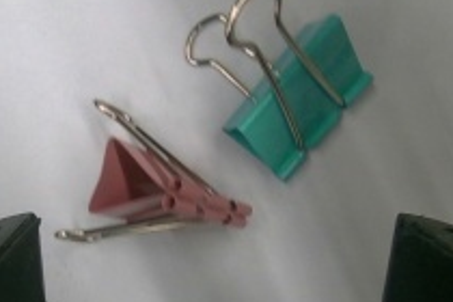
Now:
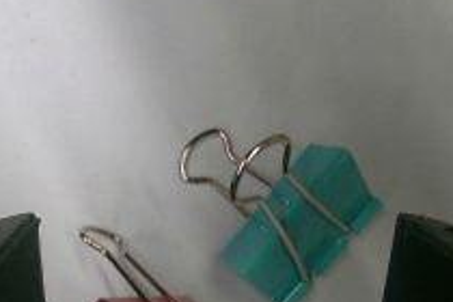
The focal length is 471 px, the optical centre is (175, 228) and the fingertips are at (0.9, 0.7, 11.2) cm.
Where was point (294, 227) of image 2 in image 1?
[291, 96]
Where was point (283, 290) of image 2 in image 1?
[281, 161]
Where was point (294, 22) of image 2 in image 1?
out of view
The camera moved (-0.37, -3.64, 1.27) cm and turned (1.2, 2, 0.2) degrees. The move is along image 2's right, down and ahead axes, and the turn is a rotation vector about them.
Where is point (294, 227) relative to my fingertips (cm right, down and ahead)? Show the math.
Same point in image 1: (291, 96)
Lens distortion: small
Corrected for the turn = (291, 96) rotated by (-1.2, -2, -0.2) degrees = (273, 107)
Parallax in y = 107 - 227 = -120 px
Pixels from centre = 107 - 228 = -121 px
Depth = (focal length × move down - pixels from centre × move ahead) / parallax = (471 × (-3.64) - (-121) × 1.27) / (-120) = (-1714.44 - (-153.67)) / (-120) = -1560.77 / (-120) = 13.0 cm
Right of the camera = (x - centre x) × depth / focal length = (294 - 175) × 13.0 / 471 = 3.3 cm
Down from the camera = (y - centre y) × depth / focal length = (227 - 228) × 13.0 / 471 = 0.0 cm
From the fingertips = (right, down, depth) - fingertips = (3.3, 0.0, 13.0) - (0.9, 0.7, 11.2) = (2.4, -0.7, 1.8) cm
If I closed now, would that point be between the fingertips? no
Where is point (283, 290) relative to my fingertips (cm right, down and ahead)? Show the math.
Same point in image 1: (281, 161)
Lens distortion: small
Corrected for the turn = (281, 161) rotated by (-1.2, -2, -0.2) degrees = (263, 171)
Parallax in y = 171 - 290 = -119 px
Pixels from centre = 171 - 228 = -57 px
Depth = (focal length × move down - pixels from centre × move ahead) / parallax = (471 × (-3.64) - (-57) × 1.27) / (-119) = (-1714.44 - (-72.39)) / (-119) = -1642.05 / (-119) = 13.8 cm
Right of the camera = (x - centre x) × depth / focal length = (283 - 175) × 13.8 / 471 = 3.2 cm
Down from the camera = (y - centre y) × depth / focal length = (290 - 228) × 13.8 / 471 = 1.8 cm
From the fingertips = (right, down, depth) - fingertips = (3.2, 1.8, 13.8) - (0.9, 0.7, 11.2) = (2.3, 1.1, 2.6) cm
If I closed now, would that point be between the fingertips? no
